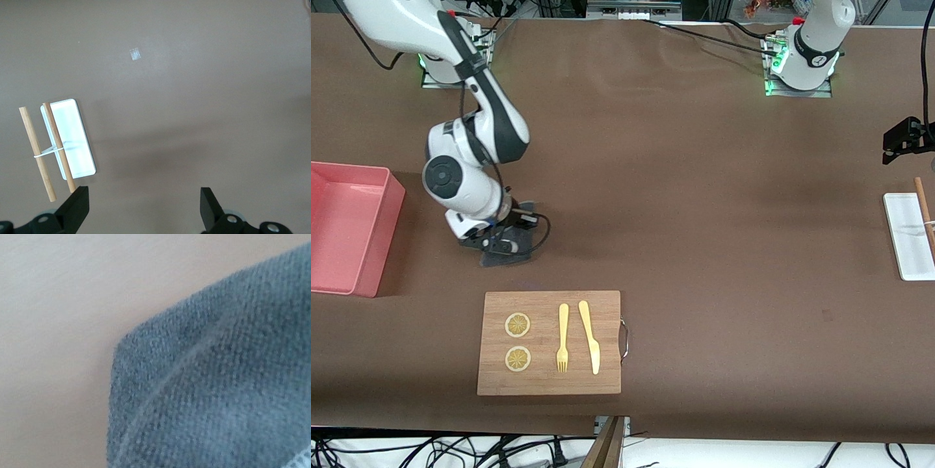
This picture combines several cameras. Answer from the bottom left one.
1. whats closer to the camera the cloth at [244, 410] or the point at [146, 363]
cloth at [244, 410]
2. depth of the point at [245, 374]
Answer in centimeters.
12.9
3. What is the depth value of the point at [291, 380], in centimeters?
12.6
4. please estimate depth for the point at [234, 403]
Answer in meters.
0.122
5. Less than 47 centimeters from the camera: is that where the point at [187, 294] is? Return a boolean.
True
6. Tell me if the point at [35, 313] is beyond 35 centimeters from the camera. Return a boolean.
False
